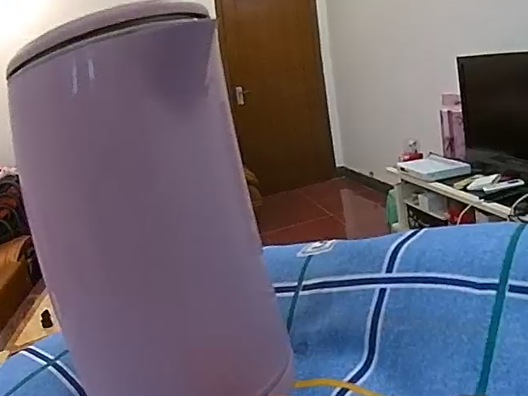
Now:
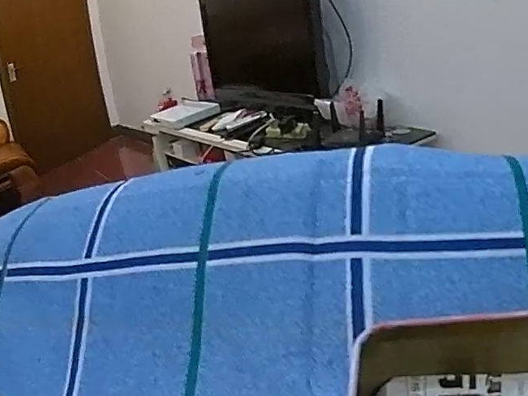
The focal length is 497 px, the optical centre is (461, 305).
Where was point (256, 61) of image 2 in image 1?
[514, 128]
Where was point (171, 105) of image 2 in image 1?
[417, 157]
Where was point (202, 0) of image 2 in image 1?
[460, 60]
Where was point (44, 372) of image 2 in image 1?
out of view
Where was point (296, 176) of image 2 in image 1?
out of view
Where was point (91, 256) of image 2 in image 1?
out of view
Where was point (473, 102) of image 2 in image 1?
out of view
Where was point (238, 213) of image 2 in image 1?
out of view
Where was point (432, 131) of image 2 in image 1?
out of view
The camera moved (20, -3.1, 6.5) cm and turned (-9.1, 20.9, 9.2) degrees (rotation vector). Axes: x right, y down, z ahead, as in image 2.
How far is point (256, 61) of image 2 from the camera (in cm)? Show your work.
In image 1: (514, 128)
Lens distortion: too large to triangulate
Depth ≈ 159.9 cm
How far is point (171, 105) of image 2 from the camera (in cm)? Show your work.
In image 1: (417, 157)
Lens distortion: too large to triangulate
Depth ≈ 195.6 cm
